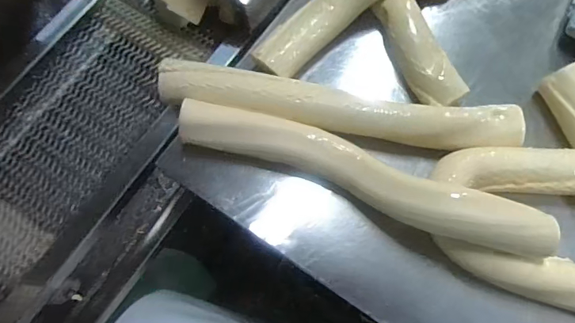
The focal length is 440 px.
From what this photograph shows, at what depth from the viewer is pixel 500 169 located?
44.3 centimetres

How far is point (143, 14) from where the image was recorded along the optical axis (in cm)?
56.8

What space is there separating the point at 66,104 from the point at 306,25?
0.981 feet

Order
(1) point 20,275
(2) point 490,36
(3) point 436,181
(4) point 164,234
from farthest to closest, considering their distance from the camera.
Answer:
(4) point 164,234 → (2) point 490,36 → (1) point 20,275 → (3) point 436,181

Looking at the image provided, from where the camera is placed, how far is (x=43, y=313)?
0.493 metres

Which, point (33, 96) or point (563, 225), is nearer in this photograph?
point (563, 225)

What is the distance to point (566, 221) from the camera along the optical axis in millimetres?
453

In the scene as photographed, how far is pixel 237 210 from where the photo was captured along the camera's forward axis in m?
0.477

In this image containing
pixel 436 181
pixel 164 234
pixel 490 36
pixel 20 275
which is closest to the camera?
pixel 436 181

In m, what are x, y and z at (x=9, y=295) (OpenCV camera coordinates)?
(-0.285, 0.138, 0.473)

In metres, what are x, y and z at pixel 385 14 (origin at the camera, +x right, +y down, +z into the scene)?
(0.113, -0.168, 0.506)

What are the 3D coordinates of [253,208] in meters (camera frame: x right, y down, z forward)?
(-0.035, 0.050, 0.468)

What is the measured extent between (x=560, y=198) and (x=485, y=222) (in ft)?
0.372

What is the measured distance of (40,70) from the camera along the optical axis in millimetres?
560

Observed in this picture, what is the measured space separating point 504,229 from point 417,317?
0.126 m

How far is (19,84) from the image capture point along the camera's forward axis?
1.850ft

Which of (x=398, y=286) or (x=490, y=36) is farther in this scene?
(x=490, y=36)

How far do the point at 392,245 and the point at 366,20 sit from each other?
0.277m

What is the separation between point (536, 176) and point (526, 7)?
0.769 ft

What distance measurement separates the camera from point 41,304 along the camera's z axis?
482 millimetres

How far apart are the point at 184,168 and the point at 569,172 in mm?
407

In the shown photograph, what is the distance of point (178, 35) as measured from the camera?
551 mm

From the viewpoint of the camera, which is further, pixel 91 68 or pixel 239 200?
pixel 91 68
